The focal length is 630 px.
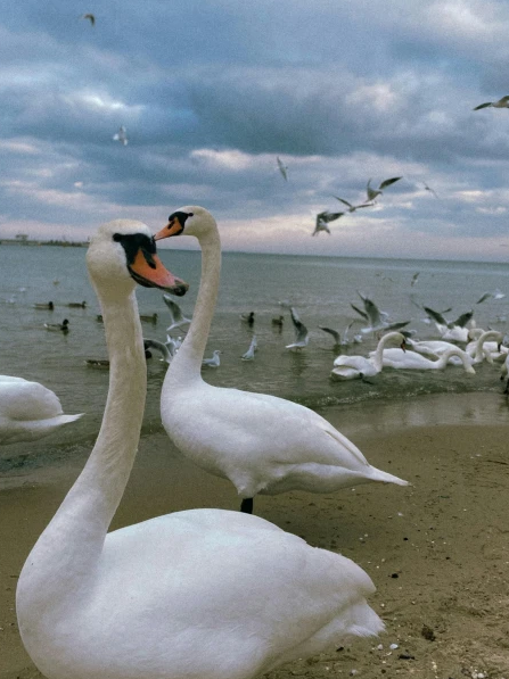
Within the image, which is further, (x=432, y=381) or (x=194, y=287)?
(x=194, y=287)

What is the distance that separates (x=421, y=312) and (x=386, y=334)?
61.5ft

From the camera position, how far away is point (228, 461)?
4.66 meters

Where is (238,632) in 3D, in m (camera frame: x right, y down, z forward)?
(-0.06, 1.11, 2.38)

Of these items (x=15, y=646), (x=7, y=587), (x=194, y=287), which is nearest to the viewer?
(x=15, y=646)

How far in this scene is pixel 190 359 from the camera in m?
5.30

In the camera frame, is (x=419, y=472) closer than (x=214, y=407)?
No

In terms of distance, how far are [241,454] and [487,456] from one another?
3884 millimetres

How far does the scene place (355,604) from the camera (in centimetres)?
296

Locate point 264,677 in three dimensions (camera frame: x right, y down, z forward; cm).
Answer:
(5, 173, 322)

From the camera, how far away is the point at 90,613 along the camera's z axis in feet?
7.36

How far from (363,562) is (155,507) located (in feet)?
6.83

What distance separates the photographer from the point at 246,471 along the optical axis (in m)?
4.69

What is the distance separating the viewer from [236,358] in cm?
1519

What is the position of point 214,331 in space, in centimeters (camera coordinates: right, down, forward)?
(-133, -26, 2112)

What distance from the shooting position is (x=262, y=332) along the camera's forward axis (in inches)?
826

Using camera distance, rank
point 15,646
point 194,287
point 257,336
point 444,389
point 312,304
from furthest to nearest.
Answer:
point 194,287 → point 312,304 → point 257,336 → point 444,389 → point 15,646

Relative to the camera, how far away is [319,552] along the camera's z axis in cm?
286

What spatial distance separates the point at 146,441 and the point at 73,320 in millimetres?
15322

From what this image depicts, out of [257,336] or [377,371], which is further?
[257,336]

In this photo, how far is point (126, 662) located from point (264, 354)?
1396cm

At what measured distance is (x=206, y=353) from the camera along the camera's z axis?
52.3ft

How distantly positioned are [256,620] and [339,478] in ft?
8.10
